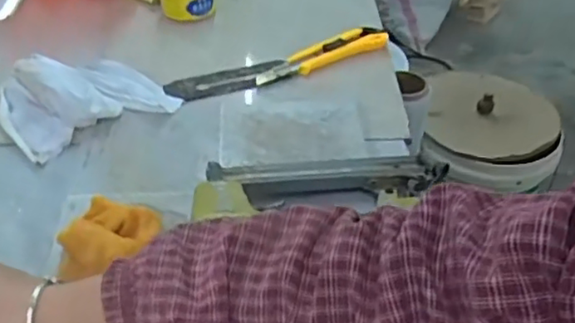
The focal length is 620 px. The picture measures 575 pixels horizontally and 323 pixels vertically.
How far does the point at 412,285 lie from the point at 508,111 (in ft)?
3.916

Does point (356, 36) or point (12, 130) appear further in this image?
point (356, 36)

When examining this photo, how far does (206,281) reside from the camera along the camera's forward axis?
1.025 ft

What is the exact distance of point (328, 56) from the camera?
779 mm

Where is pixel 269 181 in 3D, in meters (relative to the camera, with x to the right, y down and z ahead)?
(-0.017, 0.019, 0.562)

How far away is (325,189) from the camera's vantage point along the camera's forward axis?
57.8 cm

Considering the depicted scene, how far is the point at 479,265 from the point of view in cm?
26.5

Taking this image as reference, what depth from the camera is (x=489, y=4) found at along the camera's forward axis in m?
2.525

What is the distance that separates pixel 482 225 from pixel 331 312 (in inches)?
3.21

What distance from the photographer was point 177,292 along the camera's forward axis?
307 millimetres

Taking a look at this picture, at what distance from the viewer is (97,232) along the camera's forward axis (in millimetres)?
487

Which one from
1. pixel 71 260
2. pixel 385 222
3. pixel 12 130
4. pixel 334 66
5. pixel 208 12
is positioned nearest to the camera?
pixel 385 222

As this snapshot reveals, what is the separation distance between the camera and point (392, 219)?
315 mm

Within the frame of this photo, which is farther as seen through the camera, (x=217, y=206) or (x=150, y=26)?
(x=150, y=26)

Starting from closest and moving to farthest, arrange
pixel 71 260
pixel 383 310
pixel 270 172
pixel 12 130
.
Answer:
pixel 383 310 → pixel 71 260 → pixel 270 172 → pixel 12 130

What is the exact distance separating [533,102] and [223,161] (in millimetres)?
1046

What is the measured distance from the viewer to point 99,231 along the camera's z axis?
486 millimetres

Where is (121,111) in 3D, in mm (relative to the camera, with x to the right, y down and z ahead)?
(-183, -54, 674)

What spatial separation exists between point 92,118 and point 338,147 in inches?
10.40

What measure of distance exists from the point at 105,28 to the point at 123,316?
0.748 meters

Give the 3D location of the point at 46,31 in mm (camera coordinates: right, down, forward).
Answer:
(-389, -207, 991)

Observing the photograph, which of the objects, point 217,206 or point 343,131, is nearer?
point 217,206

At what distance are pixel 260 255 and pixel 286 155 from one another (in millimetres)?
298
